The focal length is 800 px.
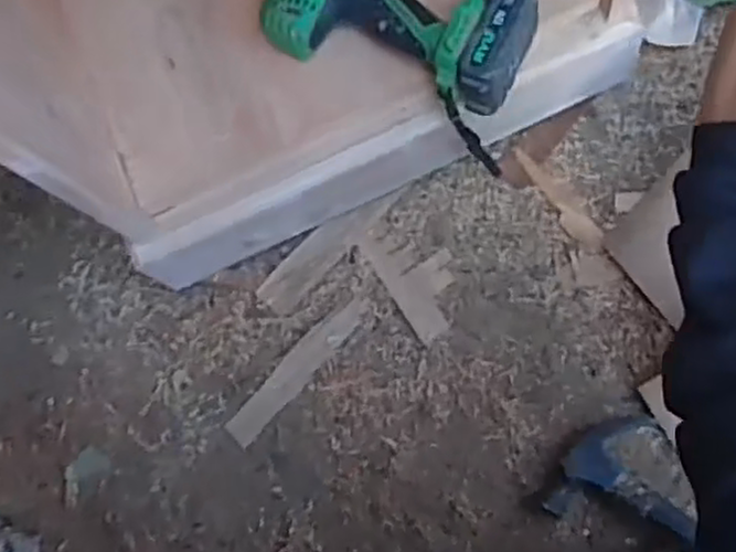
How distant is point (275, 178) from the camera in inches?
27.38

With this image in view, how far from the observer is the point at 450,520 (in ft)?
2.34

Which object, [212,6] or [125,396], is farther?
[125,396]

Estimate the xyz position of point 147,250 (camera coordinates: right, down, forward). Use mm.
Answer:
(-185, -22, 705)

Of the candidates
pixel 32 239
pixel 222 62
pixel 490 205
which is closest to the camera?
pixel 222 62

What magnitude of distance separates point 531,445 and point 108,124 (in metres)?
0.46

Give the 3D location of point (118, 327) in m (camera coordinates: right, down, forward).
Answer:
(-0.244, 0.051, 0.823)

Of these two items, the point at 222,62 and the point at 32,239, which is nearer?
the point at 222,62

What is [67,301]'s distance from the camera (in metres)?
0.84

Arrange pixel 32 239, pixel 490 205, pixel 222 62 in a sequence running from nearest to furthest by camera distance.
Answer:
1. pixel 222 62
2. pixel 490 205
3. pixel 32 239

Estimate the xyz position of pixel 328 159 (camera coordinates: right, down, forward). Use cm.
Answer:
(-3.3, -10.0, 70.2)

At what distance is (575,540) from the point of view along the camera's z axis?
690mm

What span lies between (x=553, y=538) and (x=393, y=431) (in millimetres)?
174

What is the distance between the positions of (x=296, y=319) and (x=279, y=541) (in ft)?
0.68

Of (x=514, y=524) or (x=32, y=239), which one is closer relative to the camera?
(x=514, y=524)

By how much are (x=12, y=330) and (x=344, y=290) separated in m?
0.34

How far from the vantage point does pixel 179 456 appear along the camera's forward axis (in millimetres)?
777

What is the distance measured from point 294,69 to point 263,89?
0.03m

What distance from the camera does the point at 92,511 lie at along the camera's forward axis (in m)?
0.78

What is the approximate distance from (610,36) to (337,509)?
486mm

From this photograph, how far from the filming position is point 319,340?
2.545 feet

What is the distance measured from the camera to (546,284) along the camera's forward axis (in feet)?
2.43

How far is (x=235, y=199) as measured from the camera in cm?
69.9
